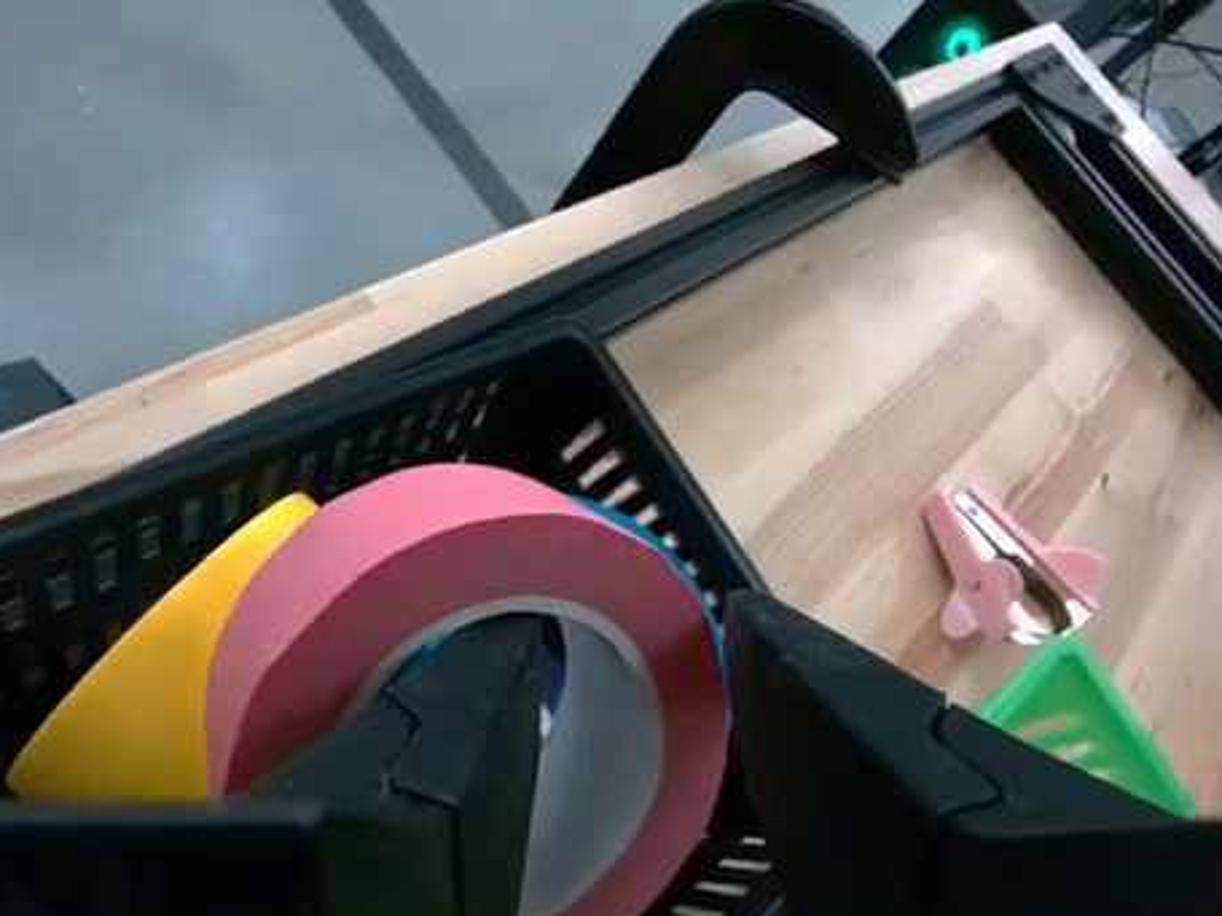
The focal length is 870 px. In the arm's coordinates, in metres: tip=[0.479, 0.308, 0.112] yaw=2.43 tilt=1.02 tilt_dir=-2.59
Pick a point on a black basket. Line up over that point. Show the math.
Black basket: at (95, 581)
Spot straight below the gripper: (638, 643)
Gap right in the picture ~ -0.065 m
Gap up in the picture ~ 0.018 m
Picture right, in the arm's axes = (cos(yaw), sin(yaw)) = (cos(2.43), sin(2.43)) = (-0.757, 0.653)
Picture up, in the arm's axes = (-sin(yaw), cos(yaw)) = (-0.653, -0.757)
Move = gap right * picture right + gap up * picture up = -0.065 * (-0.757, 0.653) + 0.018 * (-0.653, -0.757) = (0.037, -0.056) m
Target = tip + move = (0.479, 0.308) + (0.037, -0.056) = (0.516, 0.252) m
Distance to move = sqrt(0.037**2 + (-0.056)**2) = 0.067 m
Lined up to begin with (within 0.02 m)? 0.067 >= 0.02, so no
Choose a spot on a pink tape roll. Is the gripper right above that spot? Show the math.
Pink tape roll: at (471, 546)
Spot straight below the gripper: (638, 643)
Gap right in the picture ~ -0.027 m
Gap up in the picture ~ -0.001 m
Picture right, in the arm's axes = (cos(yaw), sin(yaw)) = (cos(2.43), sin(2.43)) = (-0.757, 0.653)
Picture up, in the arm's axes = (-sin(yaw), cos(yaw)) = (-0.653, -0.757)
Move = gap right * picture right + gap up * picture up = -0.027 * (-0.757, 0.653) + (-0.001) * (-0.653, -0.757) = (0.021, -0.017) m
Target = tip + move = (0.479, 0.308) + (0.021, -0.017) = (0.500, 0.291) m
Distance to move = sqrt(0.021**2 + (-0.017)**2) = 0.027 m
Lined up (within 0.02 m)? 0.027 >= 0.02, so no
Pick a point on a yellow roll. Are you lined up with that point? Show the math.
Yellow roll: at (165, 670)
Spot straight below the gripper: (638, 643)
Gap right in the picture ~ -0.052 m
Gap up in the picture ~ 0.000 m
Picture right, in the arm's axes = (cos(yaw), sin(yaw)) = (cos(2.43), sin(2.43)) = (-0.757, 0.653)
Picture up, in the arm's axes = (-sin(yaw), cos(yaw)) = (-0.653, -0.757)
Move = gap right * picture right + gap up * picture up = -0.052 * (-0.757, 0.653) + 0.000 * (-0.653, -0.757) = (0.039, -0.034) m
Target = tip + move = (0.479, 0.308) + (0.039, -0.034) = (0.518, 0.274) m
Distance to move = sqrt(0.039**2 + (-0.034)**2) = 0.052 m
Lined up (within 0.02 m)? 0.052 >= 0.02, so no
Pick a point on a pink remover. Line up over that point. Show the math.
Pink remover: at (1011, 562)
Spot straight below the gripper: (638, 643)
Gap right in the picture ~ 0.172 m
Gap up in the picture ~ 0.085 m
Picture right, in the arm's axes = (cos(yaw), sin(yaw)) = (cos(2.43), sin(2.43)) = (-0.757, 0.653)
Picture up, in the arm's axes = (-sin(yaw), cos(yaw)) = (-0.653, -0.757)
Move = gap right * picture right + gap up * picture up = 0.172 * (-0.757, 0.653) + 0.085 * (-0.653, -0.757) = (-0.186, 0.048) m
Target = tip + move = (0.479, 0.308) + (-0.186, 0.048) = (0.293, 0.356) m
Distance to move = sqrt((-0.186)**2 + 0.048**2) = 0.192 m
Lined up to begin with (within 0.02 m)? 0.192 >= 0.02, so no
